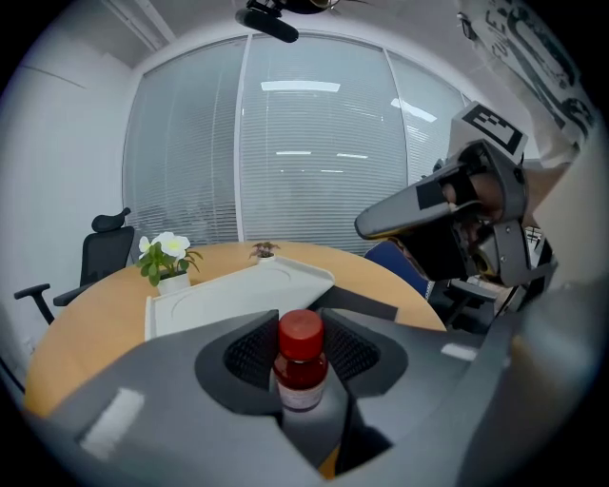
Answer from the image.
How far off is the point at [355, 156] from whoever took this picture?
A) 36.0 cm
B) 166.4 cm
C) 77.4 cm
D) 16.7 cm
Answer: C
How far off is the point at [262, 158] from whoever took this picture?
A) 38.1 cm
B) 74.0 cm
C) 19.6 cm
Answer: B
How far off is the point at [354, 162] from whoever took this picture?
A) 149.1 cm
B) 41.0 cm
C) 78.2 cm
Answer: C
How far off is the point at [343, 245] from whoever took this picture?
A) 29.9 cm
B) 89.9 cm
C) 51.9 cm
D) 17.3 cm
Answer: B
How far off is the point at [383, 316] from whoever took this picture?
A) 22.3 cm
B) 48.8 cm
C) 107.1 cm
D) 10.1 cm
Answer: A
